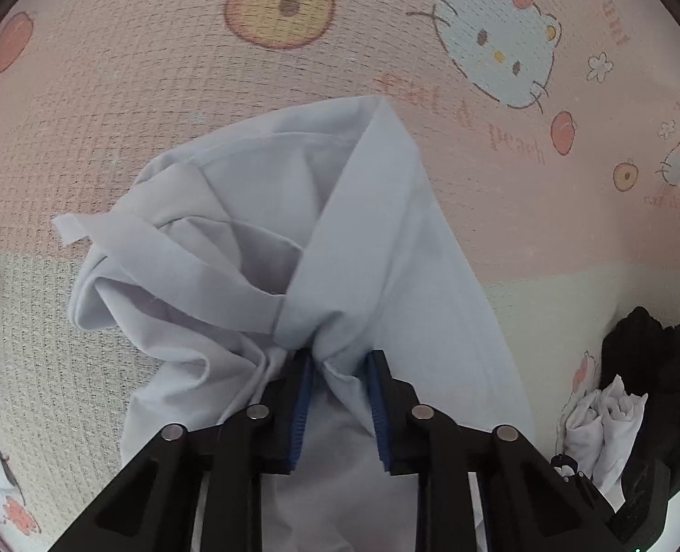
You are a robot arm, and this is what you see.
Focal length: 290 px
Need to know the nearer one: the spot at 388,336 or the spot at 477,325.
the spot at 388,336
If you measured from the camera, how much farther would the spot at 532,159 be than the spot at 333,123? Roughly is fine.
87 mm
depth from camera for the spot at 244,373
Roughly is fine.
101 mm
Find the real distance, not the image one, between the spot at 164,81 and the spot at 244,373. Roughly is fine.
157 mm
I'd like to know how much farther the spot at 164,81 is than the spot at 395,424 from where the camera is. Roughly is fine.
32 mm
